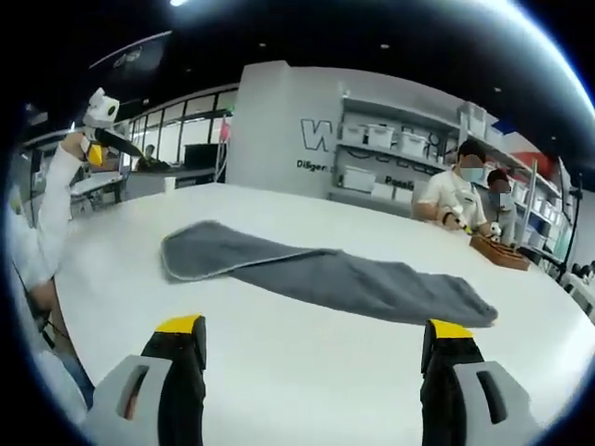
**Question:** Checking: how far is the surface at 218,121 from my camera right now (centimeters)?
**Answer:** 330.2cm

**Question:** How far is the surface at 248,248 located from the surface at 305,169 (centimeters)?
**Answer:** 256.3cm

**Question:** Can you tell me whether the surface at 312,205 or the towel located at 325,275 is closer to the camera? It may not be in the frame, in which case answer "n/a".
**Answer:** The towel located at 325,275

